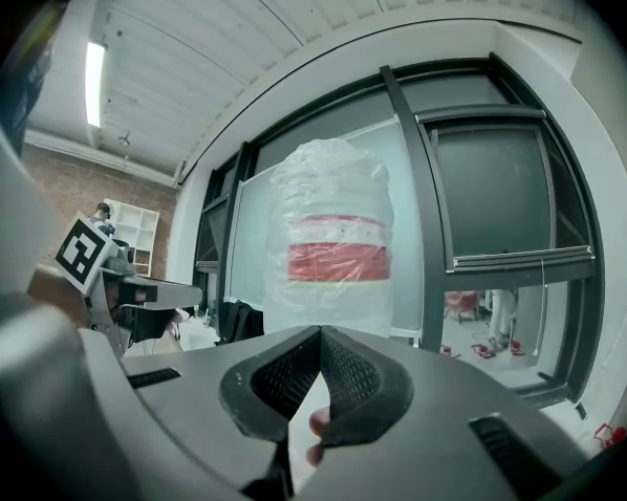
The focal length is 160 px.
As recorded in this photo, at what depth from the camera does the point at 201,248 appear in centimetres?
196.8

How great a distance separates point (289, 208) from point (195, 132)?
2.67 m

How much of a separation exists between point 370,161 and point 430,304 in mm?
599

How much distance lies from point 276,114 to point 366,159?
67.28 inches

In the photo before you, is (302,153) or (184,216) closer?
(302,153)

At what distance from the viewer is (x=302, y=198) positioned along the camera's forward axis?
0.807 feet

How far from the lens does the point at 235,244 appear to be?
1.53 m

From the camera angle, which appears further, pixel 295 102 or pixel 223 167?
pixel 223 167

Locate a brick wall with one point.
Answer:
[47, 190]

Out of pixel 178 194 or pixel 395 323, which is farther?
pixel 178 194

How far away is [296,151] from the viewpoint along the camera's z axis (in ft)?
0.91

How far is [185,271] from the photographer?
1.85 metres

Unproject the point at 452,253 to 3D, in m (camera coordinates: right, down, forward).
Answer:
(0.553, 0.012, 0.506)

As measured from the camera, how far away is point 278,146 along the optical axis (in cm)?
149.5

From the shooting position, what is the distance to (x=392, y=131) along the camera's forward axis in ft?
2.47

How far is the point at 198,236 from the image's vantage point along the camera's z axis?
201.3 centimetres

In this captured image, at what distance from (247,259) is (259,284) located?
0.28 meters

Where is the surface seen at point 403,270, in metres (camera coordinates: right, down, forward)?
(0.413, 0.096, 0.666)
